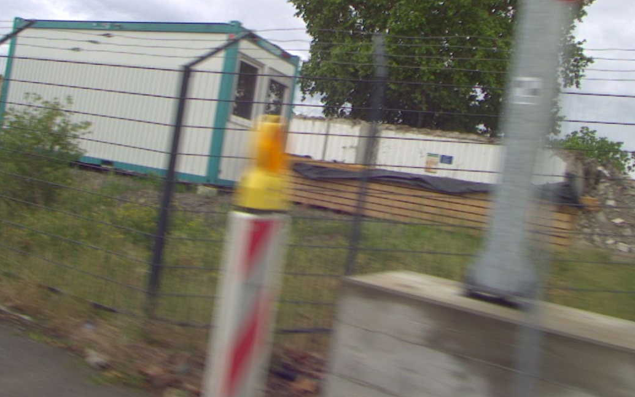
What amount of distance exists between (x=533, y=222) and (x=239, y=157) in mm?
8076

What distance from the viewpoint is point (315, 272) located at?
569 centimetres

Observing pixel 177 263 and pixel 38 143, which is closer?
pixel 177 263

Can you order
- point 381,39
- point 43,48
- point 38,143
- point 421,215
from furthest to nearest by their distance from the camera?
point 43,48
point 421,215
point 38,143
point 381,39

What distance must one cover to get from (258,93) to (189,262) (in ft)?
18.3

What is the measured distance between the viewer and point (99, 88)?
1185 cm

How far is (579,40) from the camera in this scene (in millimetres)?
2438

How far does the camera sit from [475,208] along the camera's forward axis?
30.0ft

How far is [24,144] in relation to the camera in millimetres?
7032

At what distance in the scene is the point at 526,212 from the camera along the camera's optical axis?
3.42m

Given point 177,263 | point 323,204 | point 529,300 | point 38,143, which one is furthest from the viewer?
point 323,204

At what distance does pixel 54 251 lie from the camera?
6596mm

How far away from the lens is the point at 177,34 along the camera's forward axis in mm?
10998

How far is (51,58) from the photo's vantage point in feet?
41.0

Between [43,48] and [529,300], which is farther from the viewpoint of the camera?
[43,48]

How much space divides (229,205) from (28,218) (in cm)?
333

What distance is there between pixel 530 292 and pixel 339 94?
36.6 m

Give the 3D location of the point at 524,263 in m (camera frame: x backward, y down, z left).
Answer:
(-3.42, 0.35, -1.13)

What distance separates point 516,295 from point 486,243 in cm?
485

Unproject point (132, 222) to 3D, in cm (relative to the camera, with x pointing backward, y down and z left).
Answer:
(-810, 32, 250)

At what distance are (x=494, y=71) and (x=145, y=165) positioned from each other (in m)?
37.3

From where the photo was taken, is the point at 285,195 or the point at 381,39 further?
the point at 381,39

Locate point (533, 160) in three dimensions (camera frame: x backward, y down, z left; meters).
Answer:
(-3.43, -0.20, -1.19)
